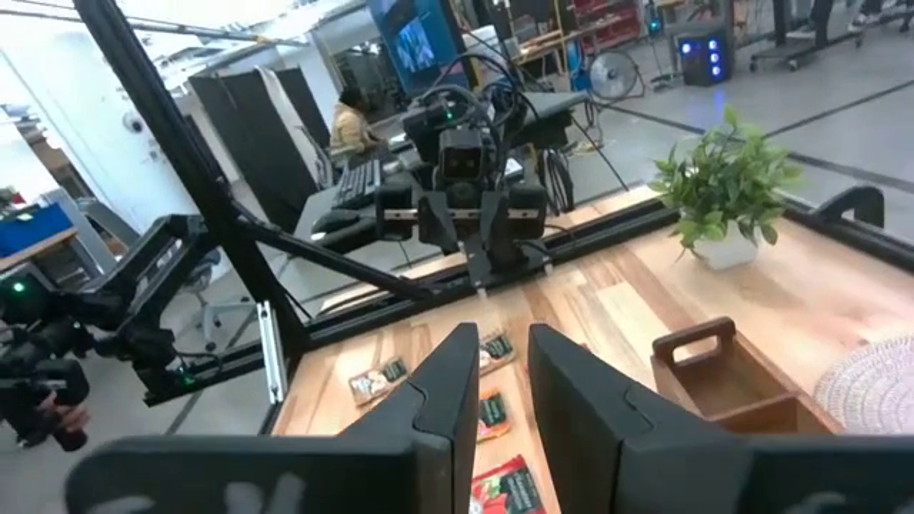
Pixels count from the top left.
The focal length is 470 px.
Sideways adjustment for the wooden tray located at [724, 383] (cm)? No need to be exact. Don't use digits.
Right: twenty-two centimetres.
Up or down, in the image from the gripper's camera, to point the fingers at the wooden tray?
Down.
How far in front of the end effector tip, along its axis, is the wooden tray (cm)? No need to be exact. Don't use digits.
Twenty-five centimetres.
